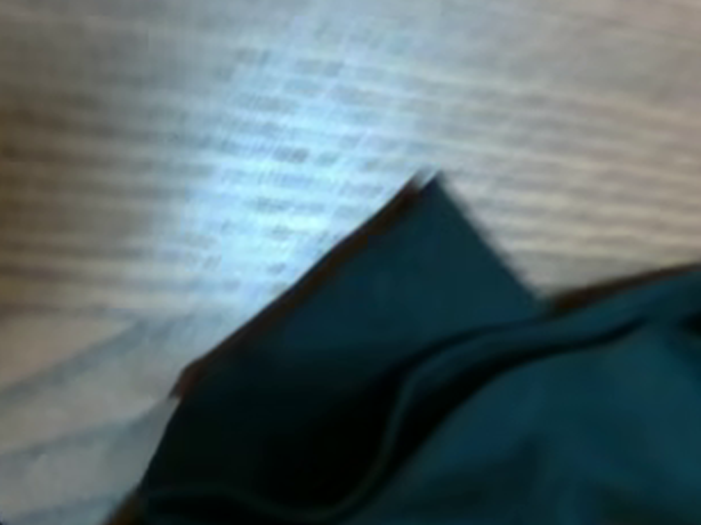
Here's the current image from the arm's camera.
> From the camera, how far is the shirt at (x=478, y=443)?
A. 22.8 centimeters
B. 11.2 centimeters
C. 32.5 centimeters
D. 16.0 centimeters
D.
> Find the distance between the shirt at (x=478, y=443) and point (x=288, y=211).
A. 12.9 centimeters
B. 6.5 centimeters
B.
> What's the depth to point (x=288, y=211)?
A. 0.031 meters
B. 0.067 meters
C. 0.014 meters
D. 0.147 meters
D.
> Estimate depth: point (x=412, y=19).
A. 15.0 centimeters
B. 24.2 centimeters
A.
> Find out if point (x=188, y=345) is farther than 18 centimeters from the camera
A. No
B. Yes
A.
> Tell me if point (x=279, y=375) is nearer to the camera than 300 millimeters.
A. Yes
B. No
A.
